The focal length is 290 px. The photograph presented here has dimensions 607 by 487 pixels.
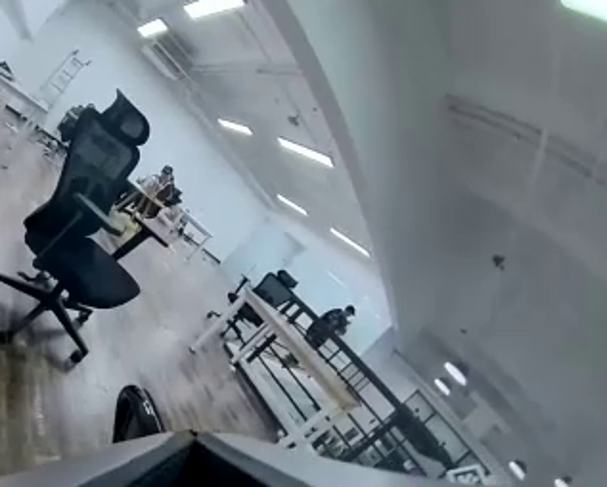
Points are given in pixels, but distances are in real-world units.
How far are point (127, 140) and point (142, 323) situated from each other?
149.0cm

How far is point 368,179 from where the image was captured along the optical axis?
293.9cm

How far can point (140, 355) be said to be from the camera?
164.9 centimetres

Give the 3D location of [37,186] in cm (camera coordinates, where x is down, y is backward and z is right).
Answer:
(-80.2, -239.6, -292.2)

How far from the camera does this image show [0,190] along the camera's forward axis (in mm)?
1640

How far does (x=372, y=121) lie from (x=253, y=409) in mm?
2758

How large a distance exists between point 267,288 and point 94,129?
340.3 centimetres

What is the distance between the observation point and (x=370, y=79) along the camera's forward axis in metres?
2.260

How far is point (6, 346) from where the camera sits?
0.740 meters

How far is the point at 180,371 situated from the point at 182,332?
2.328 ft

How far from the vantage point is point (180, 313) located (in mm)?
2988

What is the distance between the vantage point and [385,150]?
9.384ft

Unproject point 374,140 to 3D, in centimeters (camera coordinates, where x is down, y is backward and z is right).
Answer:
(-89.1, -267.6, 64.3)

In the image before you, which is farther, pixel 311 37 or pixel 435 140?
pixel 435 140

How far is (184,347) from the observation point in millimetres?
2368

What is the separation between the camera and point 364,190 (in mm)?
3116

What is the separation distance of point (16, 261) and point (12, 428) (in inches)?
47.42

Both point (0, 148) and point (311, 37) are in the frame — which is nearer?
point (311, 37)

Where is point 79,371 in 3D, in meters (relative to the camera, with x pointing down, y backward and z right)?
(0.625, -1.039, -1.067)

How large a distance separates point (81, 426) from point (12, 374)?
376 mm
